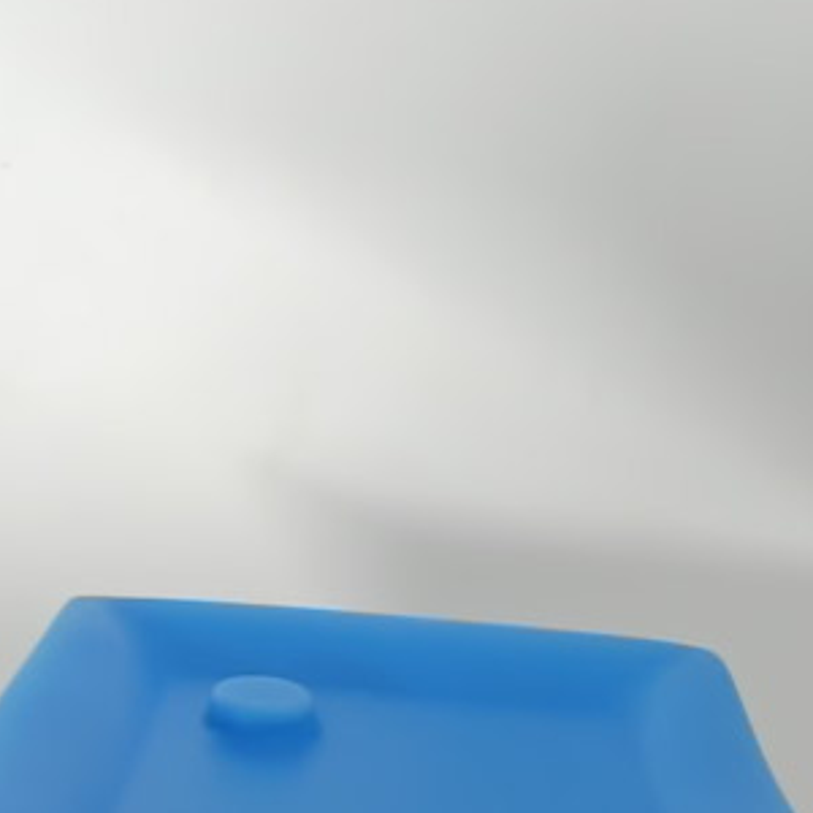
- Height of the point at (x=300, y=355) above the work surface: 0.0 cm
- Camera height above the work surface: 15.6 cm
